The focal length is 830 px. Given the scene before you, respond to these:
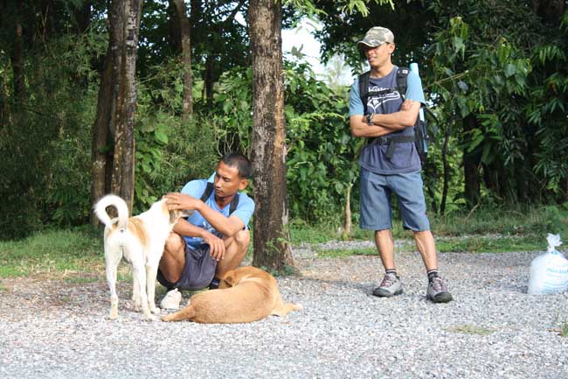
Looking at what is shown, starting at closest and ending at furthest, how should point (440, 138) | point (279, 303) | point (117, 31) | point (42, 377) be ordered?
point (42, 377) < point (279, 303) < point (117, 31) < point (440, 138)

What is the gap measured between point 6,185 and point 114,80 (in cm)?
215

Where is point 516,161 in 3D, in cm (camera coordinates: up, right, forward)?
(48, 394, 1415)

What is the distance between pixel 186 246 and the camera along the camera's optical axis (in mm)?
6066

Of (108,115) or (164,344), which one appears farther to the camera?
(108,115)

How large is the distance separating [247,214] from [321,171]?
6492mm

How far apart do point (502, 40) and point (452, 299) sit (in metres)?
4.46

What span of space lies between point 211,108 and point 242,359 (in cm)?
935

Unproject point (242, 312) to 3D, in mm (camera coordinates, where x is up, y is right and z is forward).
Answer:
(-811, -275, 5523)

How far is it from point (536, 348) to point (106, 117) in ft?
26.8

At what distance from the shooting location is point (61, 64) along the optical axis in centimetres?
1249

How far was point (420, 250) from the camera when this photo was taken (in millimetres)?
6504

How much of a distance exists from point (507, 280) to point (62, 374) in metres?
4.53

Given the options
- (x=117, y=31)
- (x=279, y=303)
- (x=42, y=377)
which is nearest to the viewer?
(x=42, y=377)

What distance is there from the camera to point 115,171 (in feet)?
33.0

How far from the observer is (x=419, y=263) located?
897 centimetres

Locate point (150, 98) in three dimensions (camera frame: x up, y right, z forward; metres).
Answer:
(1.47, -2.16, 13.47)

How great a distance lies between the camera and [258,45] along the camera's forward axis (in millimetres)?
7391

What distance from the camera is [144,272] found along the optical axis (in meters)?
5.53

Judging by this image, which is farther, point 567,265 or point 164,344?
point 567,265

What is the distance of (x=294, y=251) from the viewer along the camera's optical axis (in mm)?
10094

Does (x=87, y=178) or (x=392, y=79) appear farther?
(x=87, y=178)

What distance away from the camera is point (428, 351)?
4.77 meters
